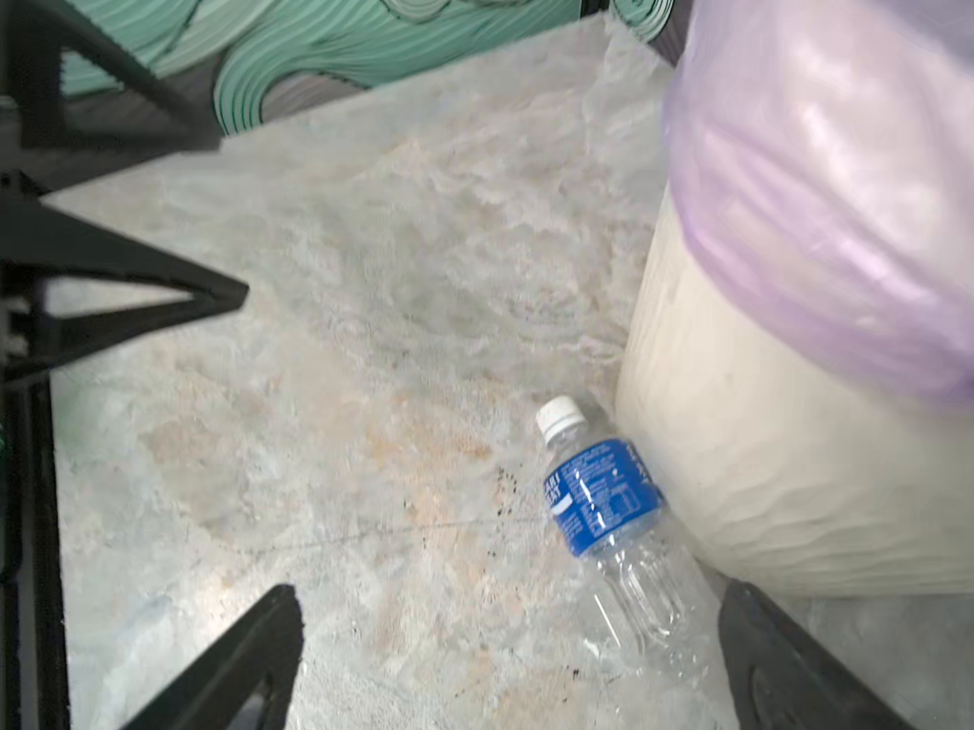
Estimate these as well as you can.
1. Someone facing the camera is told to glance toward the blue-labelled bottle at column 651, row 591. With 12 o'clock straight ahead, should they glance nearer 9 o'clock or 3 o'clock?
9 o'clock
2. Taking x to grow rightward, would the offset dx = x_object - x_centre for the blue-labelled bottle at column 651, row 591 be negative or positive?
positive
